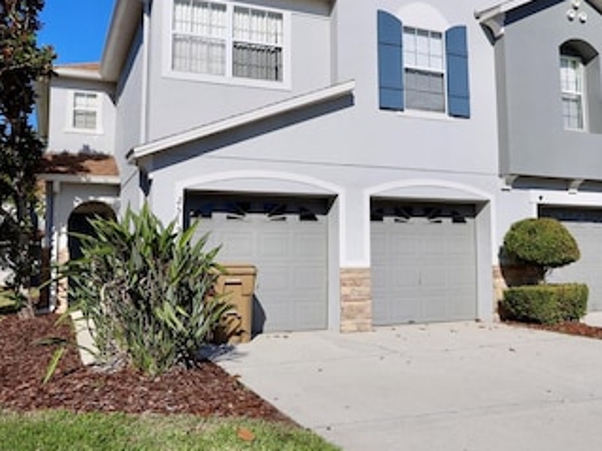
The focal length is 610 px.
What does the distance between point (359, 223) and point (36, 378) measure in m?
5.96

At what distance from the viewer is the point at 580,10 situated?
1291cm

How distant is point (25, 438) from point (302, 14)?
29.7 ft

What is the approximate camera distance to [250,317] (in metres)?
9.89

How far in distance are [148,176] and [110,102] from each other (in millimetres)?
6730

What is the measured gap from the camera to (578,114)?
43.7ft

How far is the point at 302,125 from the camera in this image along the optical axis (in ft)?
35.3

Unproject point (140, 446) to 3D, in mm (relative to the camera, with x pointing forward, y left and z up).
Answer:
(4635, 1171, -1619)

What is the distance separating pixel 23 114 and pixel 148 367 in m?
7.32

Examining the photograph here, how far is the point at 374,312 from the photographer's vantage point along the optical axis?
37.5 ft

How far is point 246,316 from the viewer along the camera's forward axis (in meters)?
9.78

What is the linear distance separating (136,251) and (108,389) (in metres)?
1.52

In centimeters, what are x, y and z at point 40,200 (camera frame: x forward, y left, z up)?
(1367, 566, 57)

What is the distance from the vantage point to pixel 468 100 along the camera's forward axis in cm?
1213

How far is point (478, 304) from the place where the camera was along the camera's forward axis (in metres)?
12.2

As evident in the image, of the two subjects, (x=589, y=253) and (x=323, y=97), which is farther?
(x=589, y=253)

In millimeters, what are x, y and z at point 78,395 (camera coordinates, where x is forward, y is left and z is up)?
(6142, 2153, -1641)

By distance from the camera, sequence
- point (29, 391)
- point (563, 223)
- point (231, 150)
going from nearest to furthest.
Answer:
point (29, 391) < point (231, 150) < point (563, 223)

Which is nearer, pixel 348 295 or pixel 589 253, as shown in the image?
pixel 348 295

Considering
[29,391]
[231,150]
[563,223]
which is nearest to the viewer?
[29,391]

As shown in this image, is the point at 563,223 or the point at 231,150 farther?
the point at 563,223

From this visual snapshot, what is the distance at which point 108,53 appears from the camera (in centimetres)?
1416

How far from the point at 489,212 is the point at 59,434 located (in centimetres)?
946
